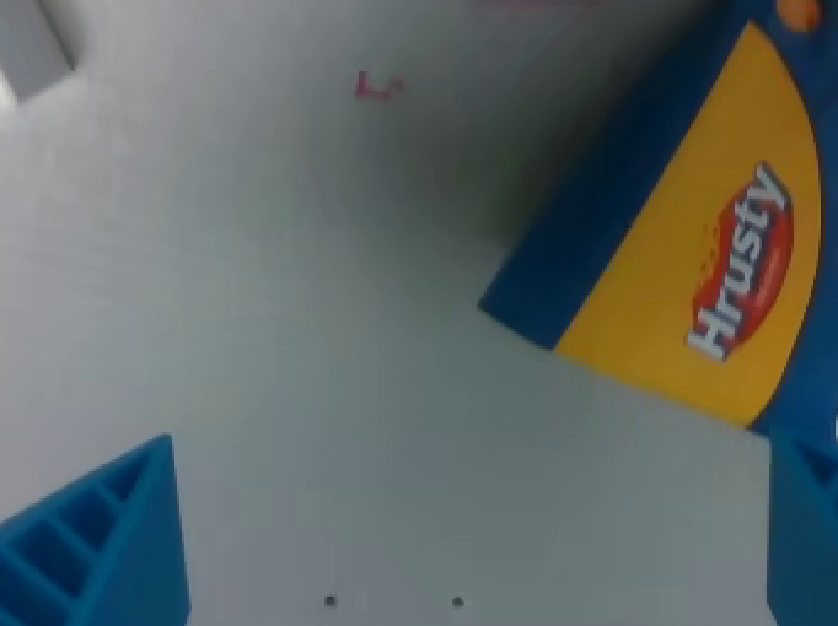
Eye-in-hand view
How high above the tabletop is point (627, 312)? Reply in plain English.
Its height is 3.4 cm.
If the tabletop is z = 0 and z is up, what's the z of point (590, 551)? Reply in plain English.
Its height is 0.0 cm.
